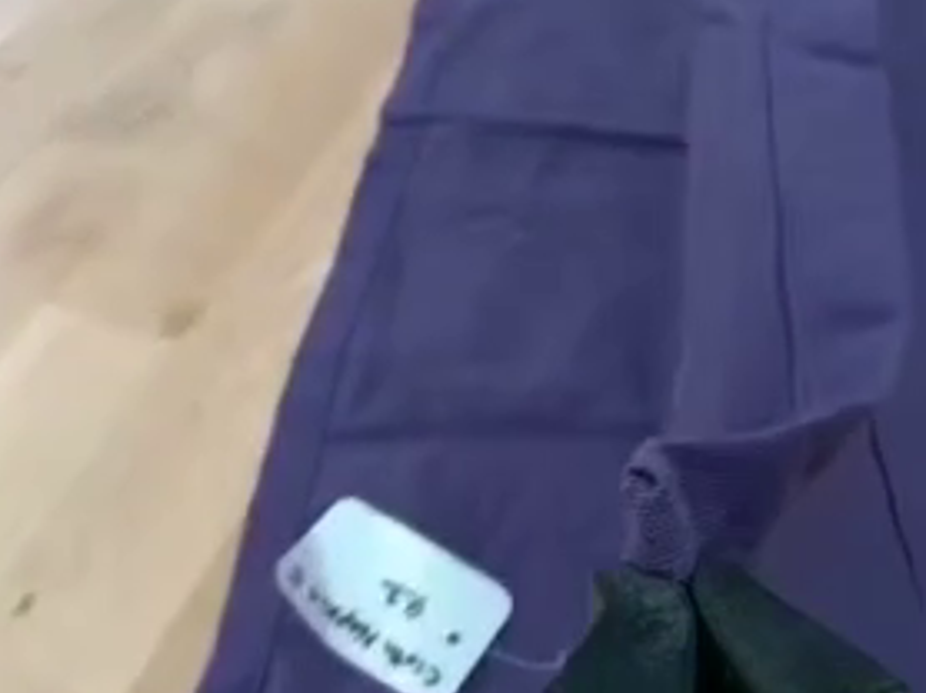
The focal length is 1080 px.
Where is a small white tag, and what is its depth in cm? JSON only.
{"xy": [391, 604], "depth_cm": 26.5}
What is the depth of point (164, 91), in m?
0.38
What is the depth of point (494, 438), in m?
0.29
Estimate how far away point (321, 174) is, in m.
0.35
